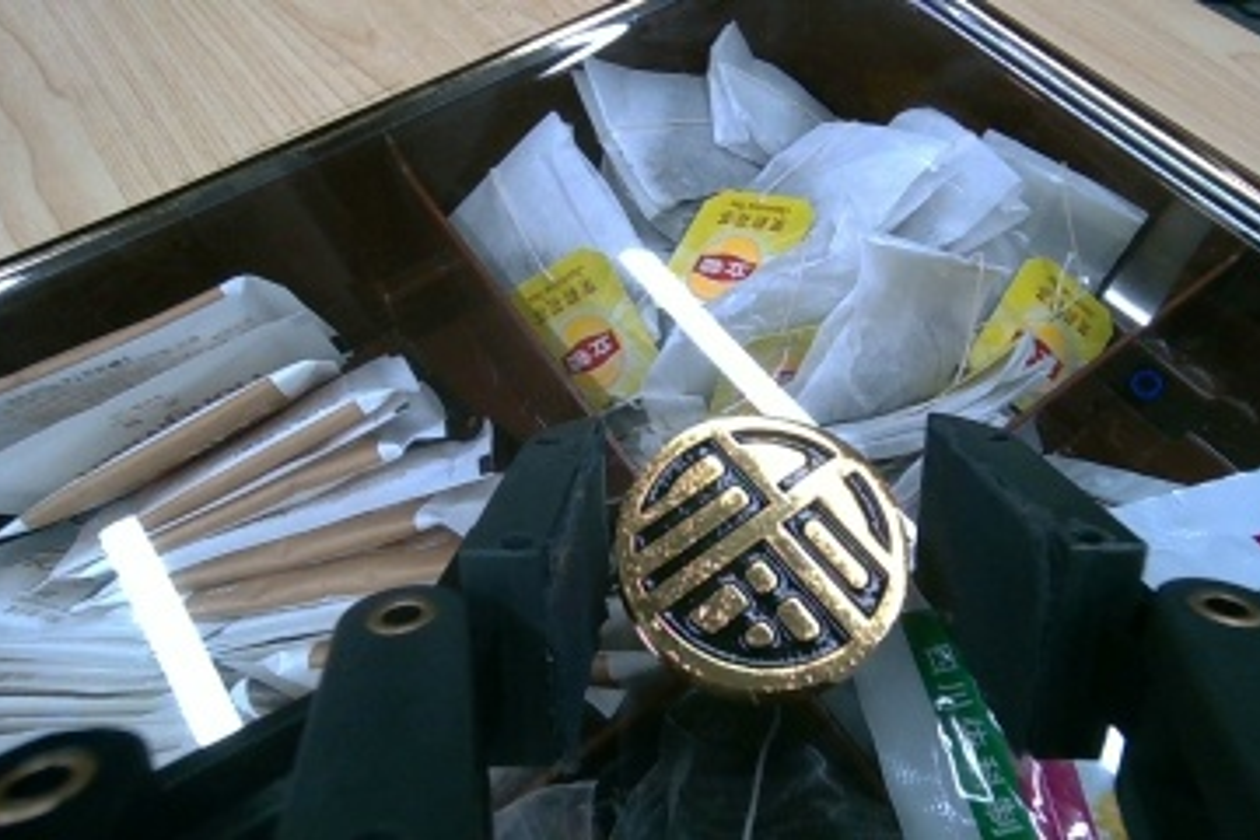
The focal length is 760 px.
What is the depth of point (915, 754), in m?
0.099
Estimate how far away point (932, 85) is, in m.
0.189
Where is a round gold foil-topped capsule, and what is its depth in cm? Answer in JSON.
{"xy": [757, 551], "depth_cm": 7.4}
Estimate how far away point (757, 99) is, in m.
0.185
